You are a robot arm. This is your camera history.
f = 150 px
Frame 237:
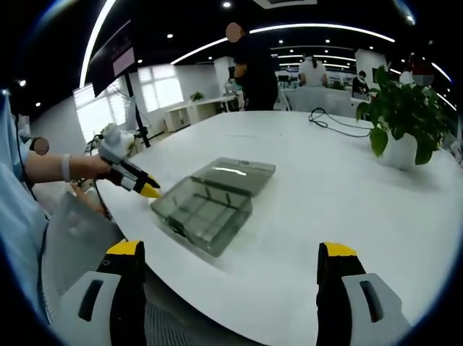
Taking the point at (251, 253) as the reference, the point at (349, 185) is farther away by 0.071 m.
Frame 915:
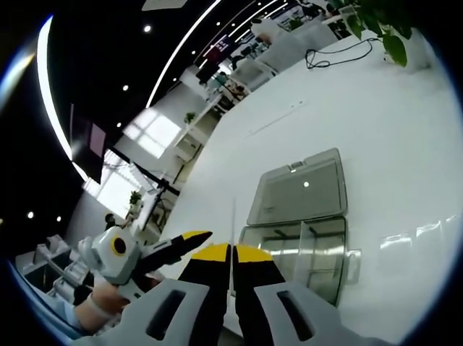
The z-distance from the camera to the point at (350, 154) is 0.203 m.
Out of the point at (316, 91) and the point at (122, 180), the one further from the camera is the point at (122, 180).
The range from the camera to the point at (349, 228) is 0.149 m.
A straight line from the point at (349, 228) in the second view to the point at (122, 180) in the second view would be 4.974 m long.
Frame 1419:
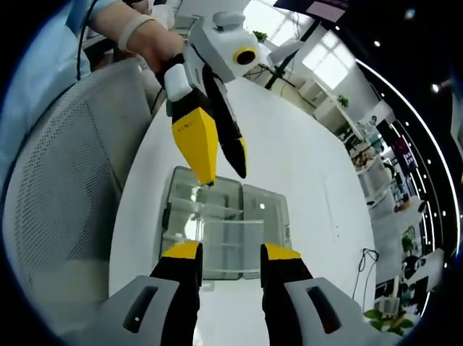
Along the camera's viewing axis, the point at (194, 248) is 0.094 m out.
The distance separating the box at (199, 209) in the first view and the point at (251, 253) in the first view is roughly 0.147 m.
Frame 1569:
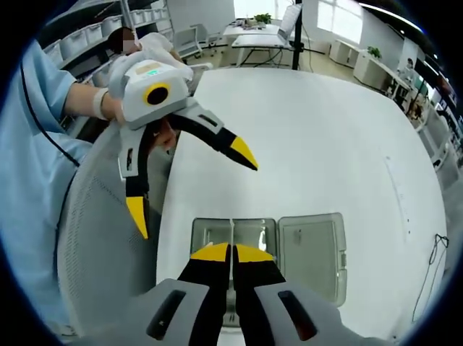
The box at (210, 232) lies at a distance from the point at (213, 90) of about 0.443 m.
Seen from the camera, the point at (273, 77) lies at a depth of 0.483 m.
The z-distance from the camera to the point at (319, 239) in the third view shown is 0.354 m.
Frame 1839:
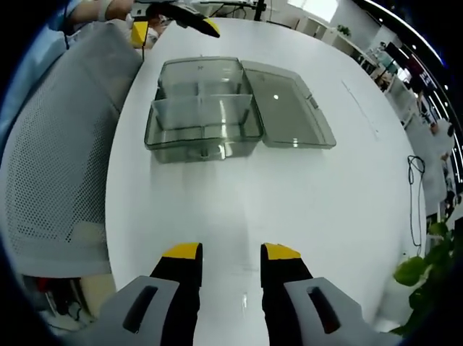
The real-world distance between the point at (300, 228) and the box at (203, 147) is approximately 0.144 m.
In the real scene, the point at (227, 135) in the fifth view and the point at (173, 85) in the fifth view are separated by 0.143 m, point to point.
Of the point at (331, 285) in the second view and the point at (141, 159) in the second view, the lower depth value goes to the point at (331, 285) in the second view.
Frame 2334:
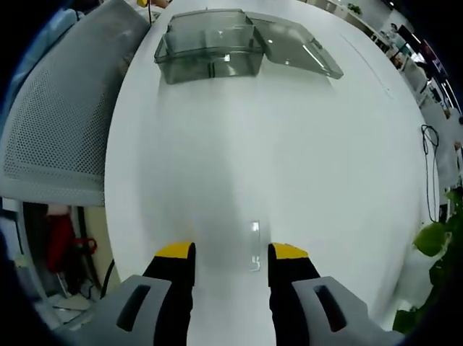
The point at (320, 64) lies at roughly 0.141 m from the camera.
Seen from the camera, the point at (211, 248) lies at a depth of 0.122 m.
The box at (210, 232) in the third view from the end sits 0.210 m from the camera.
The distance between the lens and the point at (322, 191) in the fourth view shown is 0.255 m.
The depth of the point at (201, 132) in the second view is 3.710 m.
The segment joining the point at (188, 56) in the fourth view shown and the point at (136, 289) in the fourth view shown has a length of 2.817 m.
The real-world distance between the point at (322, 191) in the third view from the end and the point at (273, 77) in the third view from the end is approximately 0.472 m.
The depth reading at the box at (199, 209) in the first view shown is 0.306 m.
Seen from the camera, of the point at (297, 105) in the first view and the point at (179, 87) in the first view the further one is the point at (179, 87) in the first view.
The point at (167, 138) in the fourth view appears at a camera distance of 0.200 m.
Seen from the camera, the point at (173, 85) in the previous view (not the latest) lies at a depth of 0.214 m.
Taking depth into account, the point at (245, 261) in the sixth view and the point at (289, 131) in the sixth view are 0.134 m apart.
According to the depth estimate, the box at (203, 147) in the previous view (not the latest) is 0.145 m from the camera.
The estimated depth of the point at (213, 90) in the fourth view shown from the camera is 0.452 m.
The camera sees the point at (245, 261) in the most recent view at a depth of 0.121 m.
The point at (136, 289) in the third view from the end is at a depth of 0.204 m.
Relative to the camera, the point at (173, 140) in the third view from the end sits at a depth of 0.212 m.
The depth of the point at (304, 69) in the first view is 1.631 m.
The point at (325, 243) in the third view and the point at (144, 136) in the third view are 0.548 m apart.
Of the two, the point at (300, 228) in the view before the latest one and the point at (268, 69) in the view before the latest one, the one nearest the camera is the point at (300, 228) in the view before the latest one.
